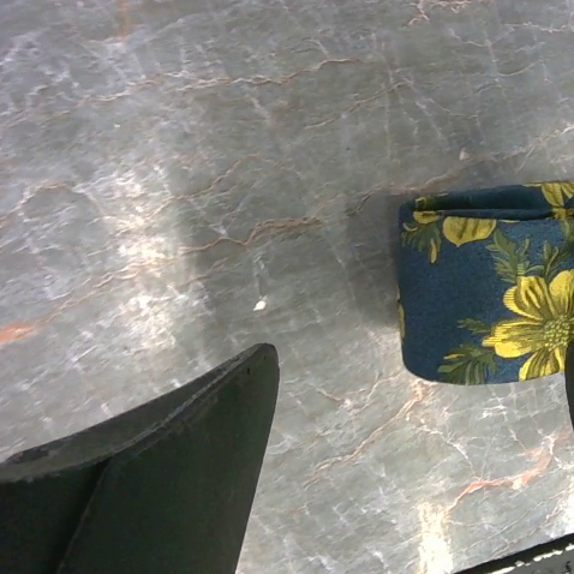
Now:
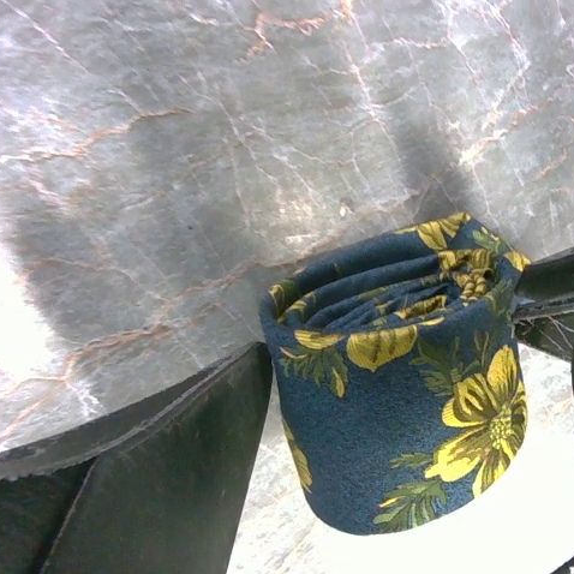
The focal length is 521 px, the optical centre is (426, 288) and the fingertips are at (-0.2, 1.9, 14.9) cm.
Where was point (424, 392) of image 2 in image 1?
[493, 273]
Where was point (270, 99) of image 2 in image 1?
[420, 59]
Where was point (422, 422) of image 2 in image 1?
[486, 297]
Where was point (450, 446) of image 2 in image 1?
[506, 326]
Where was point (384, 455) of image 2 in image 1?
[454, 315]
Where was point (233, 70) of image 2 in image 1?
[397, 34]
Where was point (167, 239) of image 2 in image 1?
[330, 154]
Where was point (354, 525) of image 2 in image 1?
[425, 370]
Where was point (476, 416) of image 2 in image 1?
[533, 310]
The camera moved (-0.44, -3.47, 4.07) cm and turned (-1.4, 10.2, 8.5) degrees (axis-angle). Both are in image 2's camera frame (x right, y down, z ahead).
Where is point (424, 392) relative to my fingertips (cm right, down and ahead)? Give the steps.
In image 1: (493, 273)
Lens distortion: small
With the camera's turn undone = (493, 273) rotated by (1.4, -10.2, -8.5) degrees = (396, 258)
Parallax in y = 258 - 392 = -134 px
Pixels from centre = 258 - 288 = -30 px
Depth = (focal length × move down - pixels from centre × move ahead) / parallax = (521 × (-3.47) - (-30) × 4.07) / (-134) = (-1807.87 - (-122.1)) / (-134) = -1685.77 / (-134) = 12.6 cm
Right of the camera = (x - centre x) × depth / focal length = (424 - 426) × 12.6 / 521 = 0.0 cm
Down from the camera = (y - centre y) × depth / focal length = (392 - 288) × 12.6 / 521 = 2.5 cm
Offset = (right, down, depth) - fingertips = (0.0, 2.5, 12.6) - (-0.2, 1.9, 14.9) = (0.2, 0.6, -2.3) cm
Between the fingers? maybe
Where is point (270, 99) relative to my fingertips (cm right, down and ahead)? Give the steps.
In image 1: (420, 59)
Lens distortion: small
With the camera's turn undone = (420, 59) rotated by (1.4, -10.2, -8.5) degrees = (289, 48)
Parallax in y = 48 - 99 = -51 px
Pixels from centre = 48 - 288 = -240 px
Depth = (focal length × move down - pixels from centre × move ahead) / parallax = (521 × (-3.47) - (-240) × 4.07) / (-51) = (-1807.87 - (-976.8)) / (-51) = -831.07 / (-51) = 16.3 cm
Right of the camera = (x - centre x) × depth / focal length = (270 - 426) × 16.3 / 521 = -4.9 cm
Down from the camera = (y - centre y) × depth / focal length = (99 - 288) × 16.3 / 521 = -5.9 cm
Offset = (right, down, depth) - fingertips = (-4.9, -5.9, 16.3) - (-0.2, 1.9, 14.9) = (-4.7, -7.8, 1.4) cm
Between the fingers? no
